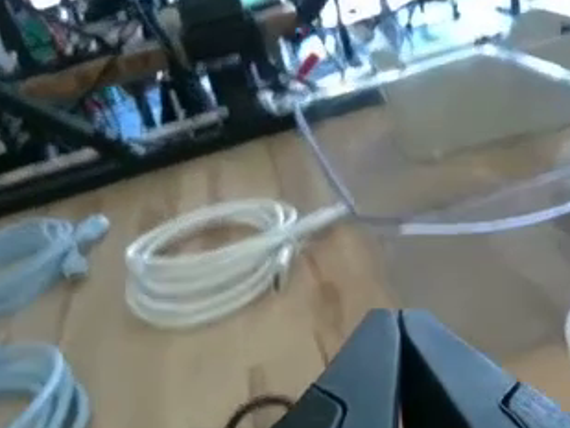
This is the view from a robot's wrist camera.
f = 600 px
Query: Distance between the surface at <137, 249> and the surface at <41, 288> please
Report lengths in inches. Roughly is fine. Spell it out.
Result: Four inches
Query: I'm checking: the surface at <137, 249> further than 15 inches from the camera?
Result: Yes
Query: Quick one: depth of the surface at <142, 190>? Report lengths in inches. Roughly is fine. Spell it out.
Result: Twenty-six inches
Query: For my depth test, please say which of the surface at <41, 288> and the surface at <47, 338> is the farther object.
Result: The surface at <41, 288>
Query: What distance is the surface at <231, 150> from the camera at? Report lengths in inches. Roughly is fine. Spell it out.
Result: Twenty-eight inches
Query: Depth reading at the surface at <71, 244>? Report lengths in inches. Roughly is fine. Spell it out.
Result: Twenty-two inches
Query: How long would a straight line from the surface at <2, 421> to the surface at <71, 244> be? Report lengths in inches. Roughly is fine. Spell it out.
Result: Eight inches
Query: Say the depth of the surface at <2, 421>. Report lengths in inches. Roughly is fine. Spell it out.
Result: Fifteen inches
